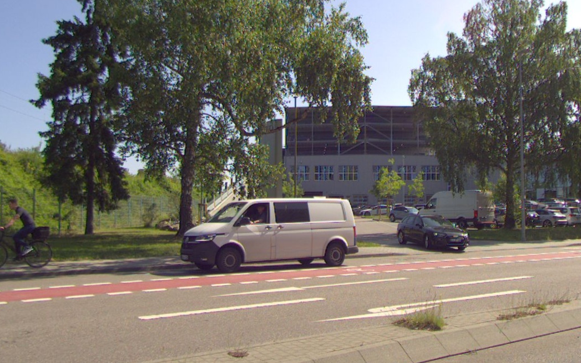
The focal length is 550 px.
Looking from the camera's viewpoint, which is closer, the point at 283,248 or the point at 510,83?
the point at 283,248

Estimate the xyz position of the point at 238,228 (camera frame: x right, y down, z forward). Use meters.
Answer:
(-1.37, 1.22, 14.56)

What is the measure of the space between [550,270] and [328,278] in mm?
5281

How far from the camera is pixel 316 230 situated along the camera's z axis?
1577 cm

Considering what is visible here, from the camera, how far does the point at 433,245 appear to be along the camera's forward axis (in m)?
22.9

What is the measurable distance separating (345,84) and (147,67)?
330 inches

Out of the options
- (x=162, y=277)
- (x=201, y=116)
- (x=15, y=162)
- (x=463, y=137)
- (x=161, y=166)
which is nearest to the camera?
(x=162, y=277)

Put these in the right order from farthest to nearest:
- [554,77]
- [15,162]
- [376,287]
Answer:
[15,162], [554,77], [376,287]

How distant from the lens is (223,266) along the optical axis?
14761 millimetres

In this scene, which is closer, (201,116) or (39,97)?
(201,116)

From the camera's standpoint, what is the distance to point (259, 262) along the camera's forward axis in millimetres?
16031

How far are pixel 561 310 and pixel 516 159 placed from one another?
31.3 m

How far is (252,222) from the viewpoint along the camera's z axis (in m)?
14.8

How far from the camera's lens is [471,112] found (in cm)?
3515

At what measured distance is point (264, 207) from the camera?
16378 mm

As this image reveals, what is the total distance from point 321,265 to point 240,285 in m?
4.37

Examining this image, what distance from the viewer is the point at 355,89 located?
19.0m

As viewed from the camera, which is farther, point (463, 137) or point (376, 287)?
point (463, 137)

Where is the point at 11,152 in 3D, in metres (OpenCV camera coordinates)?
(-21.52, -2.09, 42.93)

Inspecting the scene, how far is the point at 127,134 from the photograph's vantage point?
23.0 metres

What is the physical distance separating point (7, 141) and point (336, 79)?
34.2 meters

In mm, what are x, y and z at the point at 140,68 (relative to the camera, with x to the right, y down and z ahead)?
(-6065, -4374, 22400)

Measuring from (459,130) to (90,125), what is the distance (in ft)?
74.6
